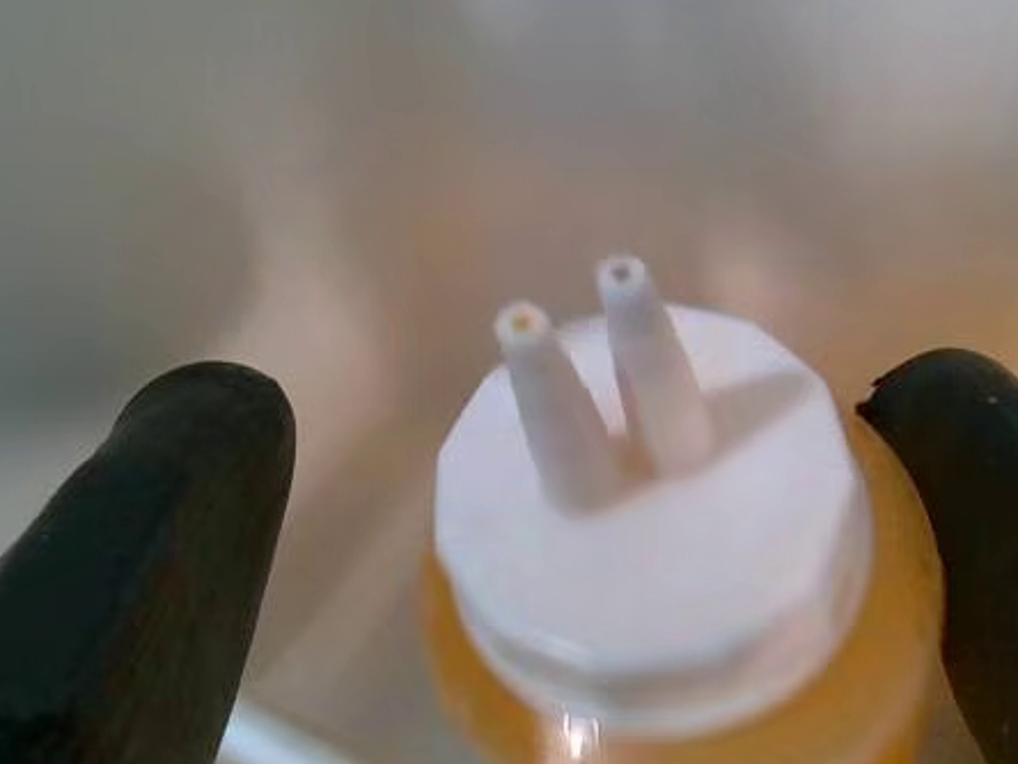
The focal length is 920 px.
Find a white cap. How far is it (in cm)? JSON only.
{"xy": [654, 519], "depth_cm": 6.8}
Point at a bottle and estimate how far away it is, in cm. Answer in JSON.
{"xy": [684, 581], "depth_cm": 6.5}
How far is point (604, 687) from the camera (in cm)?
6.4
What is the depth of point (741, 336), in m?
0.08
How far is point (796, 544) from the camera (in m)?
0.07
